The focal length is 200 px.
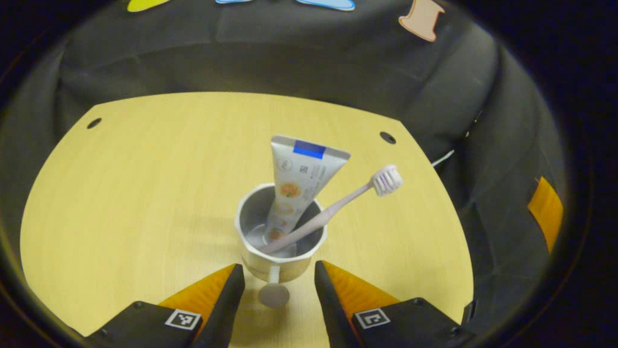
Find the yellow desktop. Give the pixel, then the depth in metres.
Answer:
(137, 196), 0.230 metres

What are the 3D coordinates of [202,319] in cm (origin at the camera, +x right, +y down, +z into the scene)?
(-4.5, 7.5, 5.2)

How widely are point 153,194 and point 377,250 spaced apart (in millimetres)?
429

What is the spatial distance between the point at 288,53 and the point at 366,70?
0.232 metres

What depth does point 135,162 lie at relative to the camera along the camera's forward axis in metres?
0.269

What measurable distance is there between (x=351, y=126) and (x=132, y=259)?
64.3cm

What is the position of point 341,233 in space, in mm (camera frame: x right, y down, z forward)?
(60, 117, 321)

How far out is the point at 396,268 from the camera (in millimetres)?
317

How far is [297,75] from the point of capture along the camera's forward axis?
1.694 feet

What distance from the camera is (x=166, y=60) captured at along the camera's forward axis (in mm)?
394

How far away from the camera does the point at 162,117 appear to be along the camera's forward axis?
370 millimetres

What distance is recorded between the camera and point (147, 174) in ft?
0.864

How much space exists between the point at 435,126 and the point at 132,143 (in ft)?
3.055

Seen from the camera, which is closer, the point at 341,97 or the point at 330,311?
the point at 330,311

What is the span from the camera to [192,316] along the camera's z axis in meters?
0.050

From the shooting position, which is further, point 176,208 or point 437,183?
point 437,183

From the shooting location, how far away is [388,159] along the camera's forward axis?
0.526 metres

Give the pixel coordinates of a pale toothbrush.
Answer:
(339,205)

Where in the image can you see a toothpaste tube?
[297, 178]

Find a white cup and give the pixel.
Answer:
[280, 260]

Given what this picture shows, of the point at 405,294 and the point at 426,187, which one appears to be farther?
the point at 426,187
